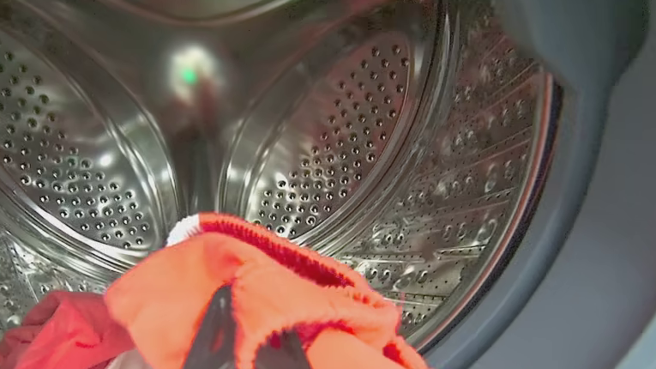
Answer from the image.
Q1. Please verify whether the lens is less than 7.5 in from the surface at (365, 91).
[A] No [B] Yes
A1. [A]

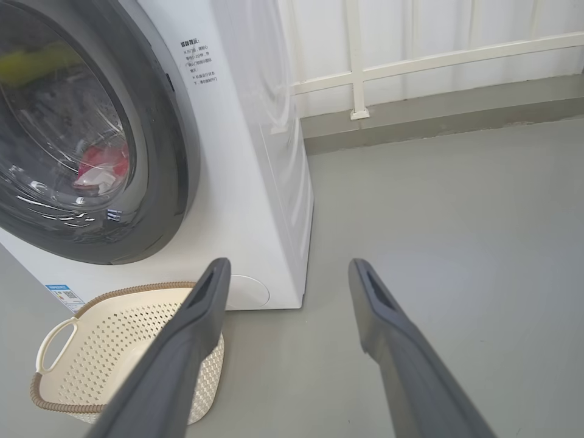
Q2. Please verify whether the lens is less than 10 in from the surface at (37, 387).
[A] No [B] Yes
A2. [A]

